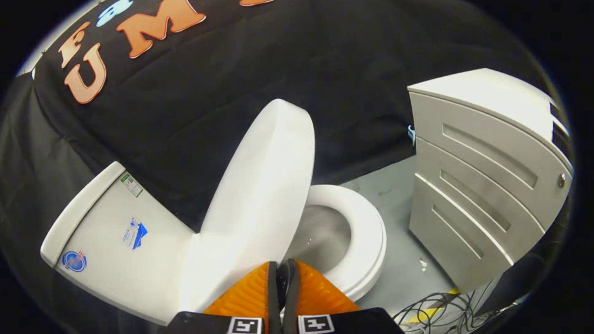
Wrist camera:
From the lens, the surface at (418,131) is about 41.6 centimetres away.
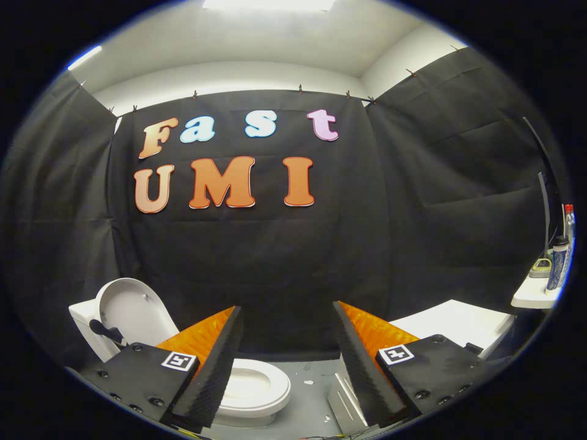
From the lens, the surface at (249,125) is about 120.7 centimetres away.
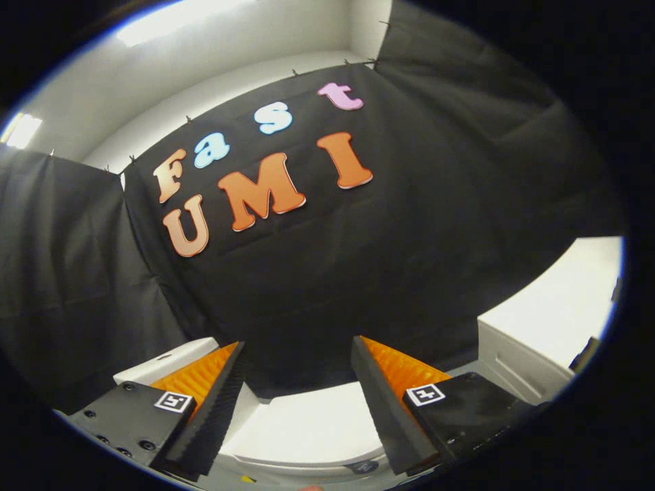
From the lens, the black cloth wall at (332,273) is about 106.9 centimetres away.
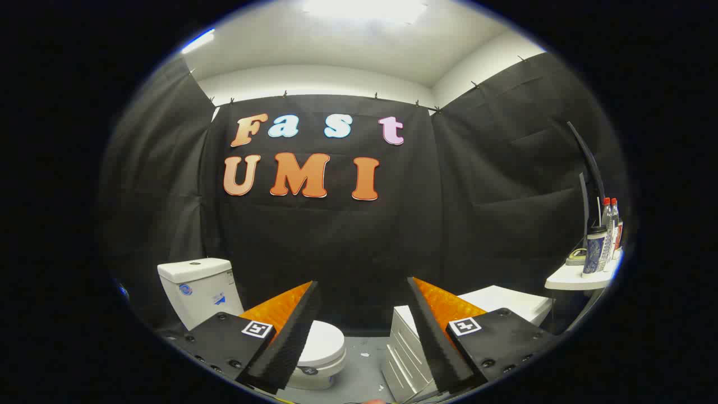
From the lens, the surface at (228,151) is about 116.4 centimetres away.
